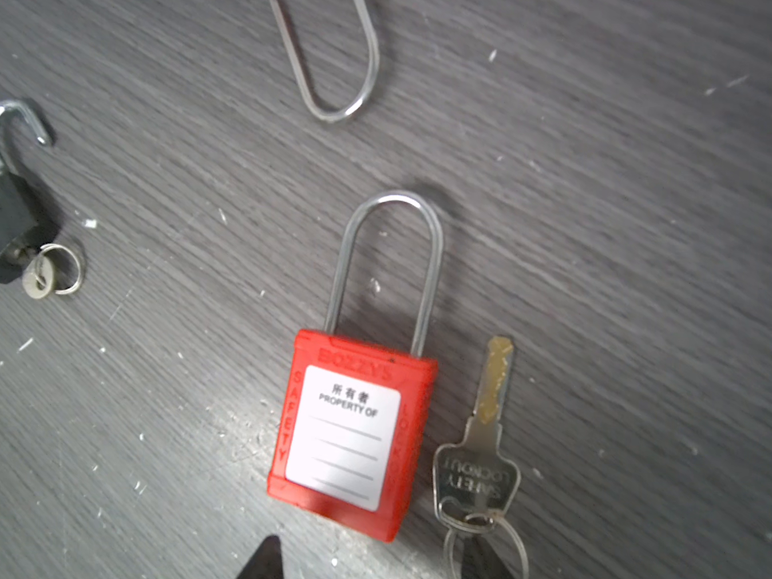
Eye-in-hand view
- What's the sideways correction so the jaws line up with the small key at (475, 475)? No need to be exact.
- right: 3 cm
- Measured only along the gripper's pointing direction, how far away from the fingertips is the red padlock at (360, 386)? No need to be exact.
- 2 cm
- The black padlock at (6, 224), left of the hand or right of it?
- left
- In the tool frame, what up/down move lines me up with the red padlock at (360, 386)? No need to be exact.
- up: 3 cm
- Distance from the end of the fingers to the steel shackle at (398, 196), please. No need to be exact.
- 9 cm
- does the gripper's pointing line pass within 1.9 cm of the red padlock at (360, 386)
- no
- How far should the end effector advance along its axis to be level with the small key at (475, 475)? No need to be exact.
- 2 cm
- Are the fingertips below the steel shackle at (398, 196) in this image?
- yes
